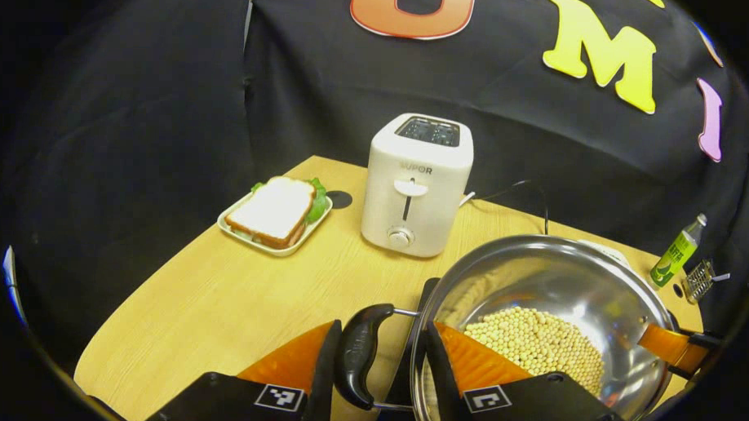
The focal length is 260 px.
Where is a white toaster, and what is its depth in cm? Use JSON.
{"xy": [415, 183], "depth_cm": 27.5}
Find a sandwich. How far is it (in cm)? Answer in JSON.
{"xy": [273, 210], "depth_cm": 32.5}
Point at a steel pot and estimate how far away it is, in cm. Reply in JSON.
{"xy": [565, 285], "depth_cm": 22.2}
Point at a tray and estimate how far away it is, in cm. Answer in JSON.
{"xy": [249, 241], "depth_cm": 29.9}
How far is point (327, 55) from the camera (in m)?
0.484
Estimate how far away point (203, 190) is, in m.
0.550
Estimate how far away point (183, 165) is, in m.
0.473
